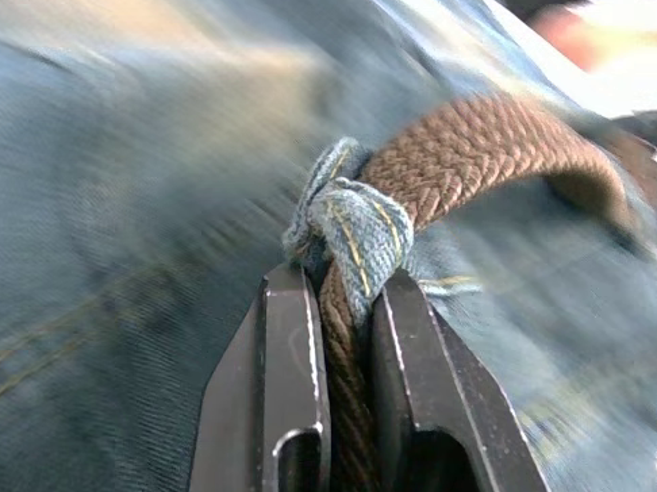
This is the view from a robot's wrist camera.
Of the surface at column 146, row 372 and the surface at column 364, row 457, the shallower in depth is the surface at column 364, row 457.
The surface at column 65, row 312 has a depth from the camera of 11 cm.
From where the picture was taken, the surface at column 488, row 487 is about 6 cm away.
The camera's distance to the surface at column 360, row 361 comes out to 7 cm.
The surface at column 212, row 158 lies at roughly 17 cm from the camera.
